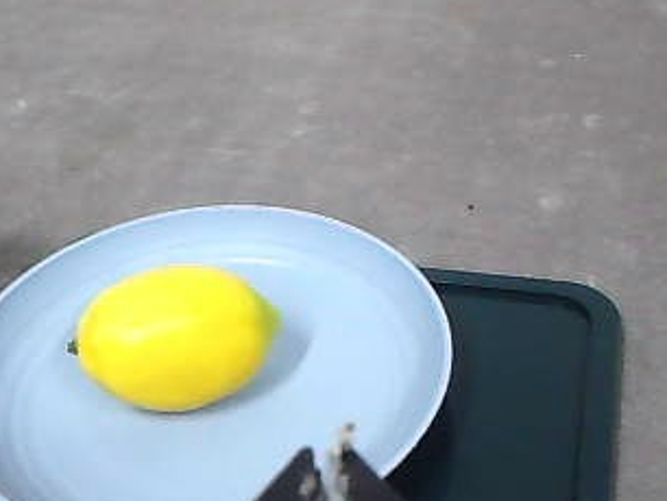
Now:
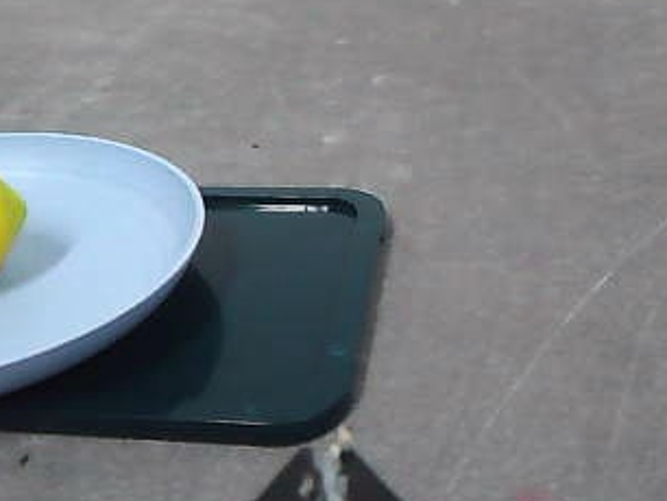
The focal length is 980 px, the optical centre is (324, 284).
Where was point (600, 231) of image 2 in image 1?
out of view
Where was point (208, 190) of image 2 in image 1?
[435, 276]
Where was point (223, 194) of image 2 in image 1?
[449, 281]
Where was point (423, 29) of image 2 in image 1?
[633, 49]
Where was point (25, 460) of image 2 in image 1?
out of view
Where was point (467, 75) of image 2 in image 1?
out of view
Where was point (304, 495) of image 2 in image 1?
on the gripper
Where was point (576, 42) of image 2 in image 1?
out of view
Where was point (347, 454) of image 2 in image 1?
on the gripper
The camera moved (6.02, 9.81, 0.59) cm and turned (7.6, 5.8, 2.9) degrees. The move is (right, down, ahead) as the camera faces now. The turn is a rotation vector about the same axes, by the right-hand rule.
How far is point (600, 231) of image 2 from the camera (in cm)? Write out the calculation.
Same point in image 1: out of view, so can't triangulate
Depth by eye ~ 42.1 cm
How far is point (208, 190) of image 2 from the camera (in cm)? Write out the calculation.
Same point in image 1: (435, 276)
Lens distortion: small
With the camera's turn undone = (435, 276) rotated by (-7.6, -5.8, -2.9) degrees = (338, 403)
Parallax in y = 403 - 190 = 213 px
Pixels from centre = 403 - 284 = 119 px
Depth = (focal length * move down - pixels from centre * move ahead) / parallax = (980 * 9.81 - 119 * 0.59) / 213 = (9613.8 - 70.21) / 213 = 9543.59 / 213 = 44.8 cm
